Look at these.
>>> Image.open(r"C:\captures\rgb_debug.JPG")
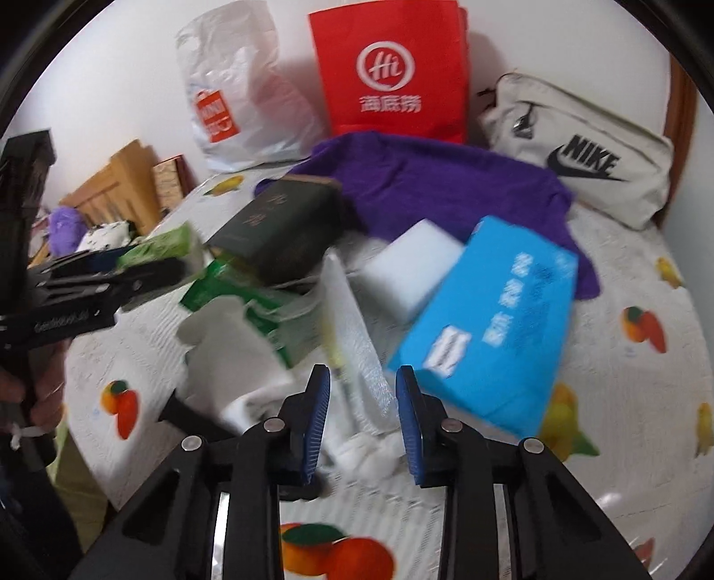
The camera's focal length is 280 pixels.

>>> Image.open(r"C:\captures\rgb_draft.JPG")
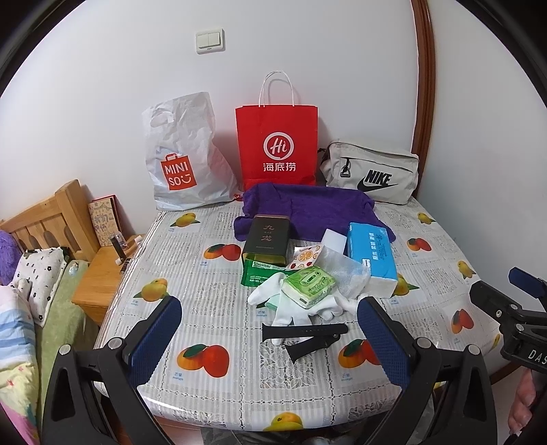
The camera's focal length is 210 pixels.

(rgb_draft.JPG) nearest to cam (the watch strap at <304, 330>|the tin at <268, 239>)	The watch strap
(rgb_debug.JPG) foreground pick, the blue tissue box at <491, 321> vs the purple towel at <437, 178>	The blue tissue box
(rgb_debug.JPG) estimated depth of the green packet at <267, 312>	0.20 m
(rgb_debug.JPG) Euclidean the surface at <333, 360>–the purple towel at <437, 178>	0.29 m
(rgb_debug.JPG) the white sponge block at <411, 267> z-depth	0.20 m
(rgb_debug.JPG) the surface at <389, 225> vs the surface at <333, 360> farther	The surface at <389, 225>
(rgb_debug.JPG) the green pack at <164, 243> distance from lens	0.15 m
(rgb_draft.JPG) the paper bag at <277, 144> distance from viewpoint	0.55 m
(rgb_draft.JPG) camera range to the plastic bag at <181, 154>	0.46 m
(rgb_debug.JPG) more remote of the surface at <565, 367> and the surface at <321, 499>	The surface at <565, 367>
